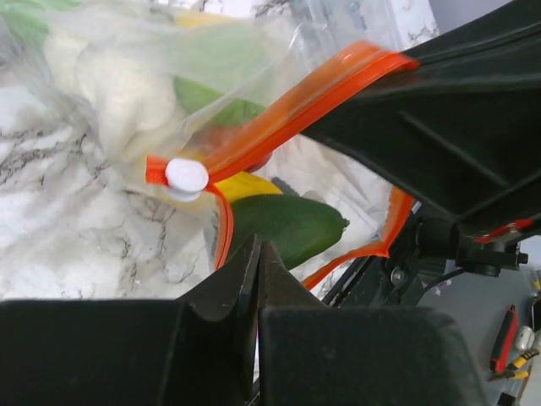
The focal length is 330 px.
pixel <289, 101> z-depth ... 10.6 cm.
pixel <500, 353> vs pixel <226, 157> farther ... Pixel <500, 353>.
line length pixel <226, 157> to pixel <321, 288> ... 33.0 cm.
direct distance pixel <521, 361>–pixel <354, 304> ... 53.5 cm.
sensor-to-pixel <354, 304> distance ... 45.4 cm.
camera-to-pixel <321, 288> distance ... 41.9 cm.
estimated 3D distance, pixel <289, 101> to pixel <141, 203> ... 22.9 cm.
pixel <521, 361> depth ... 70.8 cm.
